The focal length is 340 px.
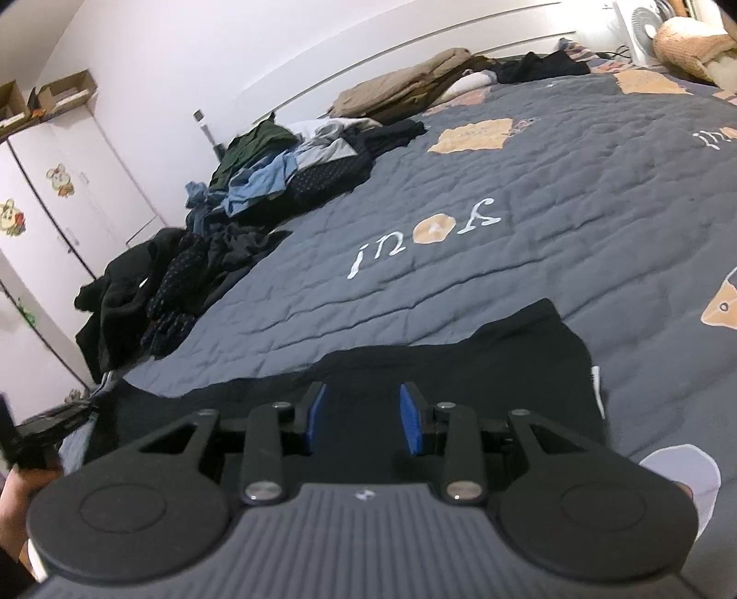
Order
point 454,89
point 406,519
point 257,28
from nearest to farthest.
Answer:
point 406,519
point 454,89
point 257,28

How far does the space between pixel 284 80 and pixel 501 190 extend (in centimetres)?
157.8

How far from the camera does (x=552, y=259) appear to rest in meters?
0.281

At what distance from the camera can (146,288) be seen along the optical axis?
0.547 meters

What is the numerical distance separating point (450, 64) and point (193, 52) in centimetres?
146.2

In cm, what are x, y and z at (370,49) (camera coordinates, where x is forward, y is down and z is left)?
(128.0, -123.0, -2.8)

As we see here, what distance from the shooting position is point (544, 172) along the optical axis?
395mm

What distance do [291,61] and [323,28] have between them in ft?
0.800

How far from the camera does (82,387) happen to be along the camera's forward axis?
1656 millimetres

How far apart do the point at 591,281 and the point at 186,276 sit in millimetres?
618

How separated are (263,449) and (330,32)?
6.021 ft

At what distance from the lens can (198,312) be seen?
587 millimetres

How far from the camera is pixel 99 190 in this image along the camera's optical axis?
5.645ft

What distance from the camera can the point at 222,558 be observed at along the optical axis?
0.037 meters

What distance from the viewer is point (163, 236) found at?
22.38 inches

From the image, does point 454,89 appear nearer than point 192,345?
No

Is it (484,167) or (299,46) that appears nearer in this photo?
(484,167)

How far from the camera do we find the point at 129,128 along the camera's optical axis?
1734 mm

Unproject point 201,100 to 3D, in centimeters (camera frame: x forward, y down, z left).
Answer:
(160.0, -124.8, 97.1)

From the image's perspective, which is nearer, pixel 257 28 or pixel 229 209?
pixel 229 209

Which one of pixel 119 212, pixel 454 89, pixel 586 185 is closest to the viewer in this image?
pixel 586 185

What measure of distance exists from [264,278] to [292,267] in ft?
0.181

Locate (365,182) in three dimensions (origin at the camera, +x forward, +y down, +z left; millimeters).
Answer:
(741, -289, -4)
